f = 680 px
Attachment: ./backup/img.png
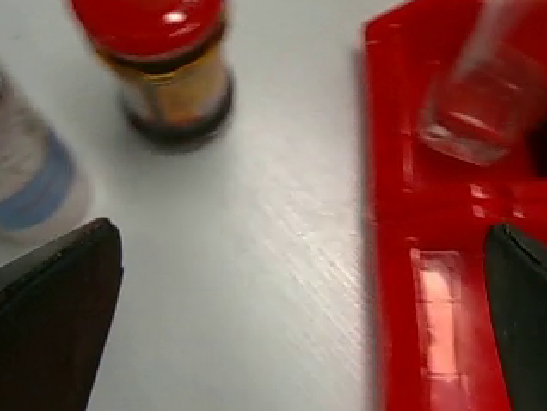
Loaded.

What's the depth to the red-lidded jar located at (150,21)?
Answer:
10.7 inches.
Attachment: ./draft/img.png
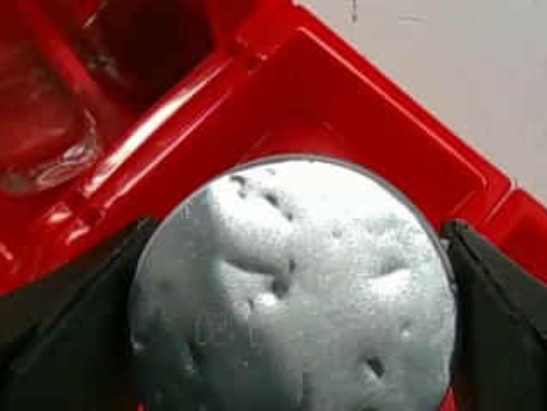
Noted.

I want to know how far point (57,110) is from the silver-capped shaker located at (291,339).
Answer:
8.7 inches.
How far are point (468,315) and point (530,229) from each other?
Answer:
6.4 inches.
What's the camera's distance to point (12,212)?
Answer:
13.0 inches.
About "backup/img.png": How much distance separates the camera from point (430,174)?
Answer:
15.6 inches.
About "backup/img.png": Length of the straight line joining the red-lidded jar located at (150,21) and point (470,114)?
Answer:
6.7 inches.
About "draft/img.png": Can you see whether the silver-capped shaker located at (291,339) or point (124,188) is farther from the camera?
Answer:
Point (124,188).
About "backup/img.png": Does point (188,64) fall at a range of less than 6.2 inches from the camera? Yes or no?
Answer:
No.
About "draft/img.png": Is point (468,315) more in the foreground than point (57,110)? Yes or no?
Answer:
Yes.
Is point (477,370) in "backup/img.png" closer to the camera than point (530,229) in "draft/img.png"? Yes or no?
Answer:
No.
